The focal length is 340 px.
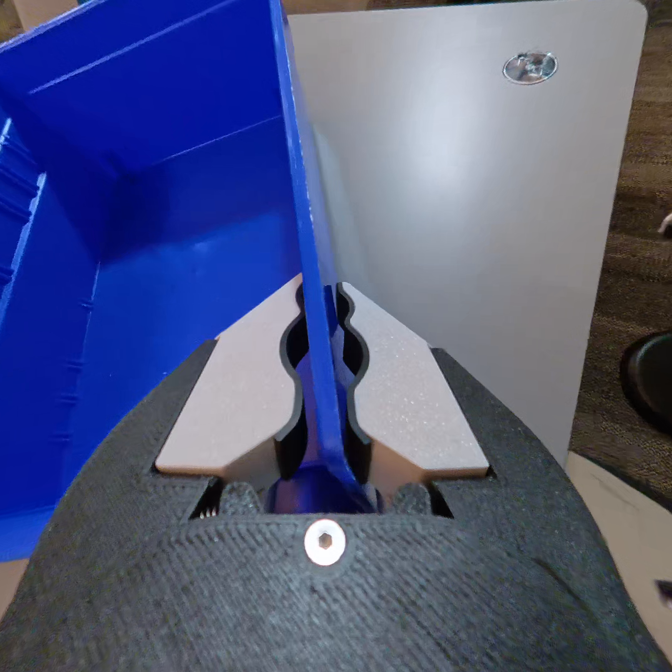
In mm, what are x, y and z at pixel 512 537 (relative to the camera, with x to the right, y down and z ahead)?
(28, 32, 57)

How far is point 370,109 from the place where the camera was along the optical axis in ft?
0.826

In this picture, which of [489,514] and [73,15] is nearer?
[489,514]

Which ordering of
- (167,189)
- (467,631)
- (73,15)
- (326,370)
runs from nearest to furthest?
(467,631)
(326,370)
(73,15)
(167,189)

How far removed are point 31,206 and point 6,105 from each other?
7.3 centimetres

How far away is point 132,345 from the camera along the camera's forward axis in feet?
0.746

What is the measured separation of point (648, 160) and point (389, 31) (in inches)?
43.37

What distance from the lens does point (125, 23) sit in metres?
0.200

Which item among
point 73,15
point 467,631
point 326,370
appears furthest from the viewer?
point 73,15

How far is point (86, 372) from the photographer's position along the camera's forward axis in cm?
22.9

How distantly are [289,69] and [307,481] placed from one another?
0.525 ft

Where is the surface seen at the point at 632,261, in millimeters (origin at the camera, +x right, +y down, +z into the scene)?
(762, -198, 870)

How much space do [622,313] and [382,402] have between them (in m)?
1.030

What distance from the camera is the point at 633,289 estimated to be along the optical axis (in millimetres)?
849

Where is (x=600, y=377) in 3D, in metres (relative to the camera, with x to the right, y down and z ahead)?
(0.615, 0.092, 0.808)

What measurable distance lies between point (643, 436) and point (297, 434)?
97.5 centimetres

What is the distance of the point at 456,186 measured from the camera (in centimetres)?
21.2

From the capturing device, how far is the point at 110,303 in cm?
24.4

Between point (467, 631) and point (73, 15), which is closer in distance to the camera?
point (467, 631)

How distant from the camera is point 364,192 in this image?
0.227 meters

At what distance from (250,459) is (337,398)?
32mm

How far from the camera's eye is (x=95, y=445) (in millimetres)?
210

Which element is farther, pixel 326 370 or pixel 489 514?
pixel 326 370
